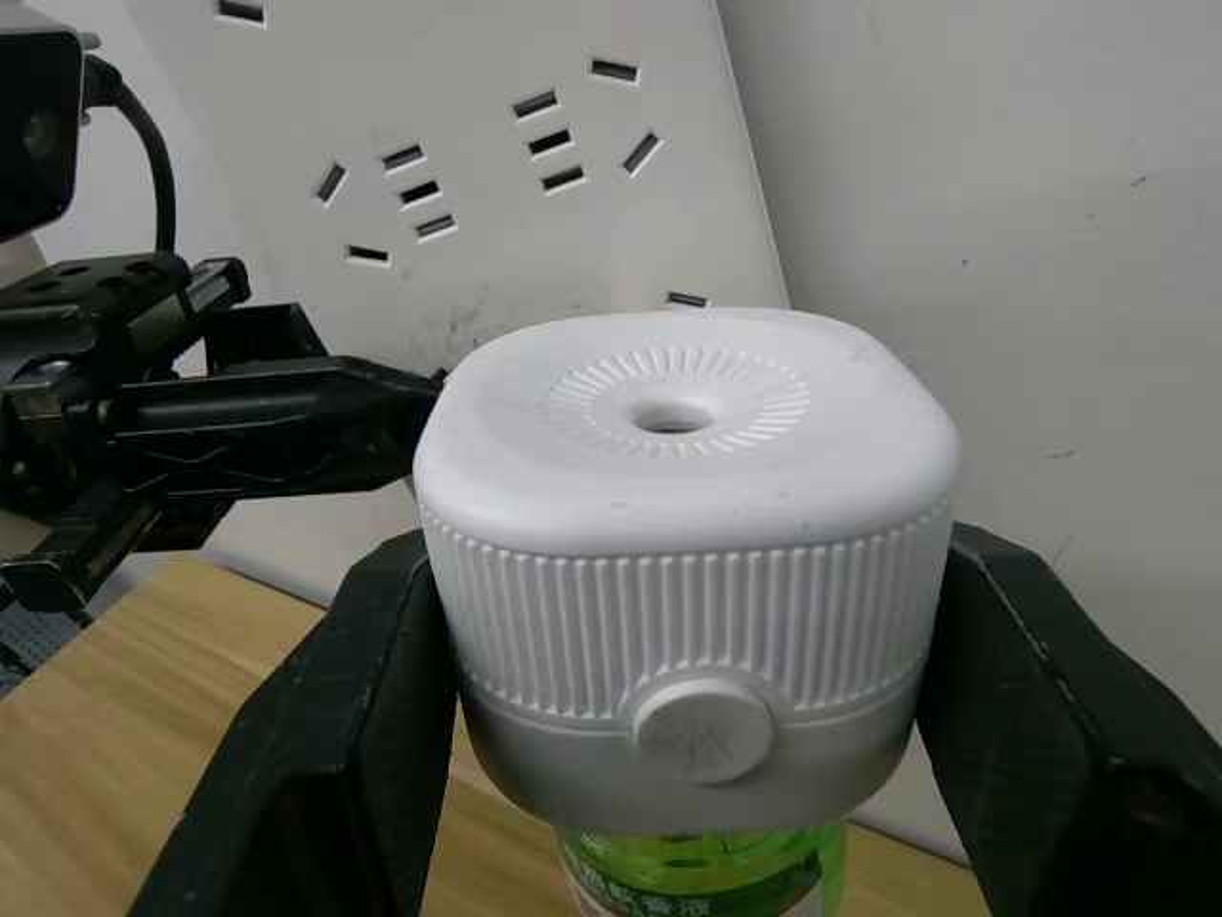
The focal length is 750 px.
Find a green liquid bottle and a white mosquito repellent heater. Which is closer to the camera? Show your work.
Green liquid bottle: pixel (766, 874), depth ≈ 8.5 cm
White mosquito repellent heater: pixel (684, 514), depth ≈ 6.4 cm
Depths: 6.4 < 8.5
Answer: white mosquito repellent heater
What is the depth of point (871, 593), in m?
0.068
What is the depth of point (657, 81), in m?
0.125
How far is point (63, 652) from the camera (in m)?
0.524
